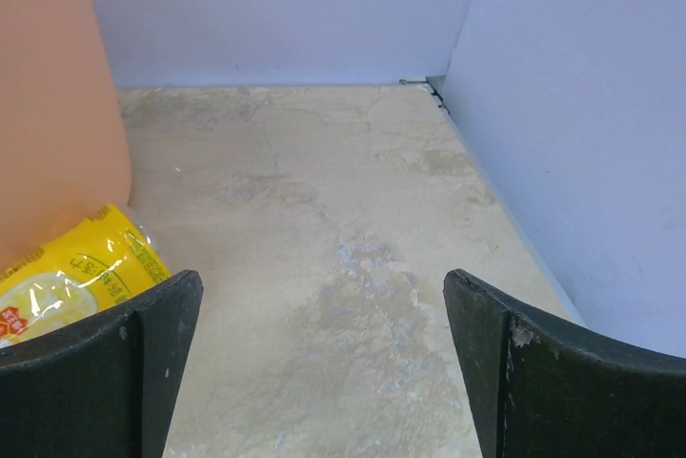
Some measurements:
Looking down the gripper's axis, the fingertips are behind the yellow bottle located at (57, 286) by 27 mm.
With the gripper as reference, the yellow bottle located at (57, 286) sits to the left.
